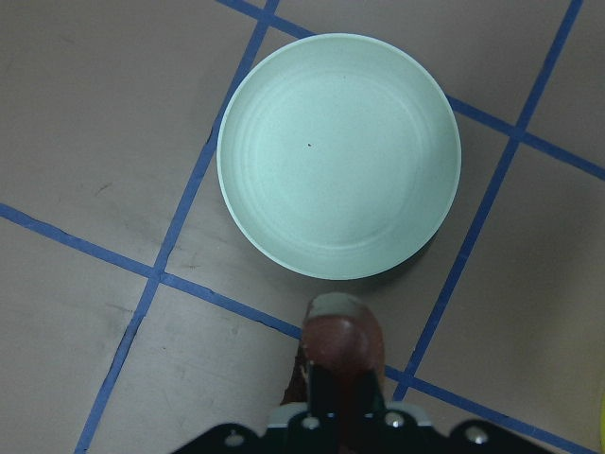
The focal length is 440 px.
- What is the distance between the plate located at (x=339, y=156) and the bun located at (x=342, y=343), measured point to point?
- Close to 9.9 inches.
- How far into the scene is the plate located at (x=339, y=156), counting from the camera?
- I'd say 14.8 inches.
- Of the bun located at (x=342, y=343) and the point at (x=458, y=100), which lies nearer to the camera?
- I'd say the bun located at (x=342, y=343).
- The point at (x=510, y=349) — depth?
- About 15.5 inches from the camera.
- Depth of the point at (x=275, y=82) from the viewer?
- About 14.3 inches.
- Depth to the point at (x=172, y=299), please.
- The depth is 15.0 inches.
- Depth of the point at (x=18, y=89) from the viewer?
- Around 14.4 inches.
